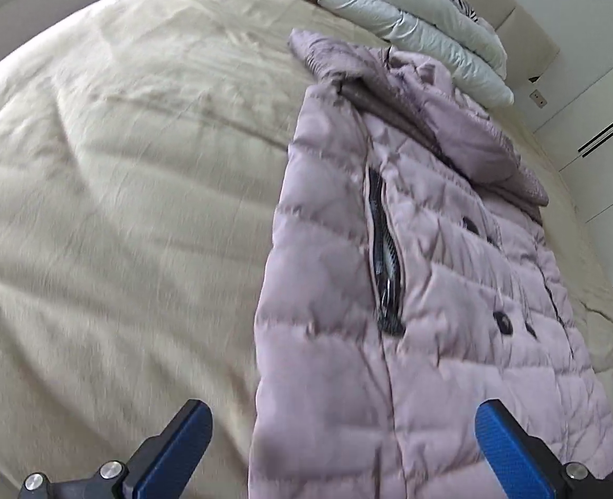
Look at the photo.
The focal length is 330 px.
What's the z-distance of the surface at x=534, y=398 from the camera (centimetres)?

about 19.2 centimetres

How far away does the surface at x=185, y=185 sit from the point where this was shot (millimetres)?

about 189 millimetres

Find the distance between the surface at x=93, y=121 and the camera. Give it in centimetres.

about 18.6 centimetres

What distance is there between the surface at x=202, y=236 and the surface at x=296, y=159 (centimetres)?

about 9.1 centimetres

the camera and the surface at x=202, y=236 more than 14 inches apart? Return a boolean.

false

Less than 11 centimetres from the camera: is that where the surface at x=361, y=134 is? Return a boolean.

false

